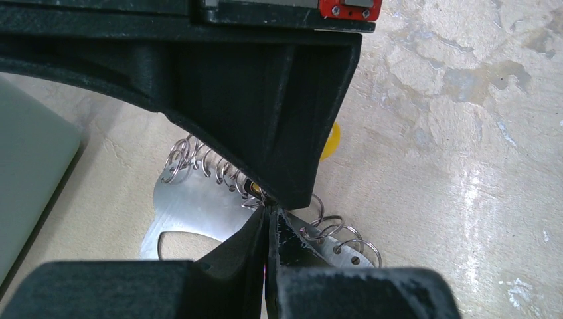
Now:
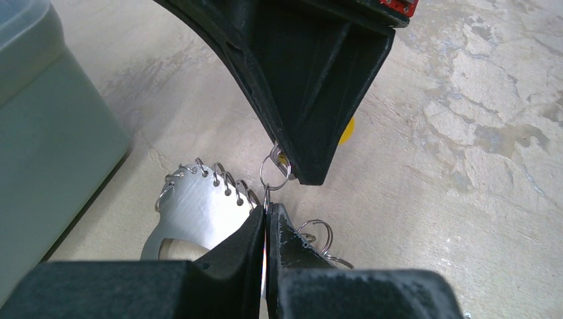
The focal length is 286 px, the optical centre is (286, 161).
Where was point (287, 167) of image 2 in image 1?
moved
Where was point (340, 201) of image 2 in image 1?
hidden
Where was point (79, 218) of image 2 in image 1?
[47, 216]
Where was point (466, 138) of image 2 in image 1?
[432, 87]
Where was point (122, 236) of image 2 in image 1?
[86, 230]
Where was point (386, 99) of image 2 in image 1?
hidden
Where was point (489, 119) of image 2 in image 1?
[462, 60]
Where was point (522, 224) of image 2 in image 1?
[487, 182]
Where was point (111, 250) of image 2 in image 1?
[78, 245]
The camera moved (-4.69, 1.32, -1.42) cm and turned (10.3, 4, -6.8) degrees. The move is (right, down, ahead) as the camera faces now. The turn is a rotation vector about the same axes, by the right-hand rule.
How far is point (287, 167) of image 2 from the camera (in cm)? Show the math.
Same point in image 1: it moved, so can't triangulate
Depth ≈ 14.5 cm
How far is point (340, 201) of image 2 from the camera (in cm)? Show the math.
Same point in image 1: hidden, so can't triangulate
Depth ≈ 18.5 cm
